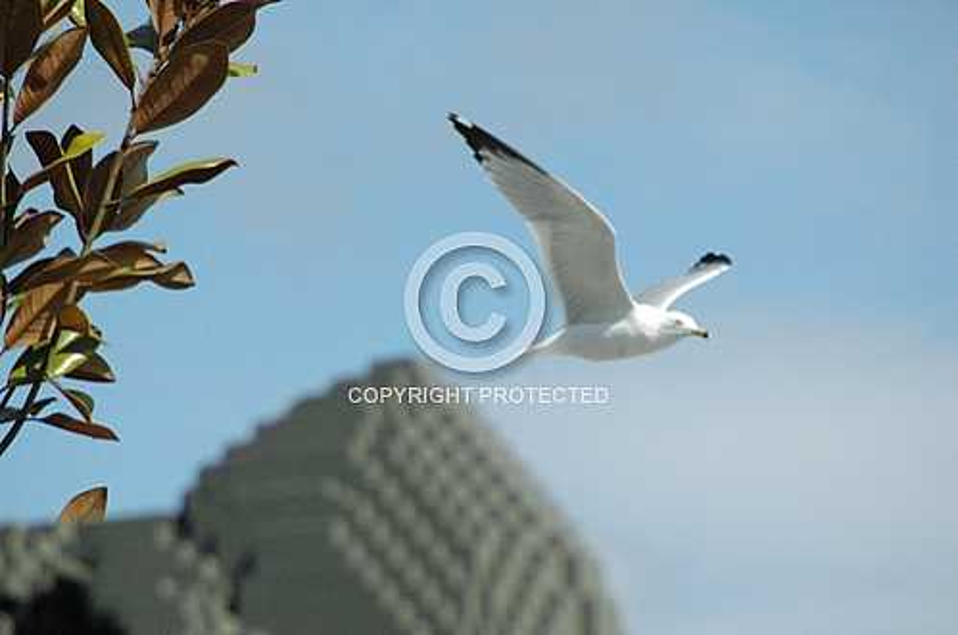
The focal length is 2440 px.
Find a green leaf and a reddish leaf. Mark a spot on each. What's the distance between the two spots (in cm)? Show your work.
Green leaf: at (183, 177), depth ~ 296.9 cm
Reddish leaf: at (48, 71), depth ~ 292.8 cm
Difference in the image plane ~ 20.0 cm
Depth difference = 296.9 - 292.8 = 4.1 cm
Straight-line distance = sqrt(difference in the image plane**2 + depth difference**2) = sqrt(20.0**2 + 4.1**2) = 20.4 cm
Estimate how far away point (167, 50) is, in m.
2.978
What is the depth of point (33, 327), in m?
2.890
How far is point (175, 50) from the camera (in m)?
2.923
